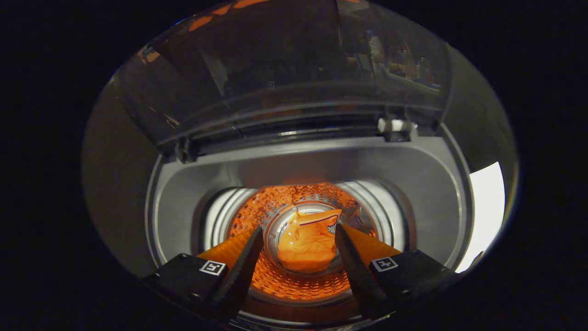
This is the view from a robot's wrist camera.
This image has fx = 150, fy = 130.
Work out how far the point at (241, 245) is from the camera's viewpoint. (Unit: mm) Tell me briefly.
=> Estimated at 106 millimetres.
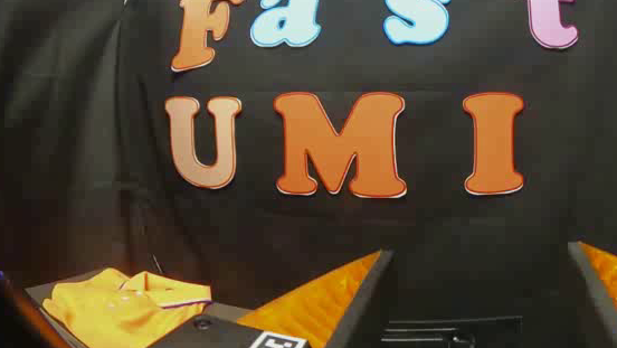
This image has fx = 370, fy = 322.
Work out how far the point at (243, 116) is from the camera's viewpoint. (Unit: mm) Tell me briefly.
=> Estimated at 1125 millimetres.
